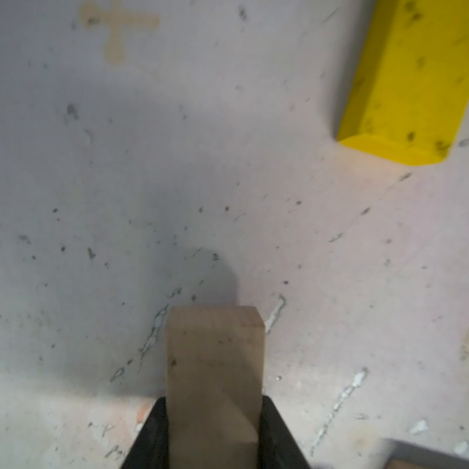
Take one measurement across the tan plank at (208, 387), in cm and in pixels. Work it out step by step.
True size ≈ 2.8 cm
Opposite edges: (167, 387), (261, 387)
Apparent size = 261 − 167 = 94 px
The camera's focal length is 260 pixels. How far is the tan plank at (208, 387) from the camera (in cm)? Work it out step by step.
Distance = focal length × true size ÷ apparent size = 260 × 2.8 ÷ 94 = 7.7 cm
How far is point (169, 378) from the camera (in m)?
0.076
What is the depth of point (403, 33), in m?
0.072
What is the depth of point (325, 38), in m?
0.081
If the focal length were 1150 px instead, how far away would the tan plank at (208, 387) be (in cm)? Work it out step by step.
Distance = focal length × true size ÷ apparent size = 1150 × 2.8 ÷ 94 = 34.3 cm
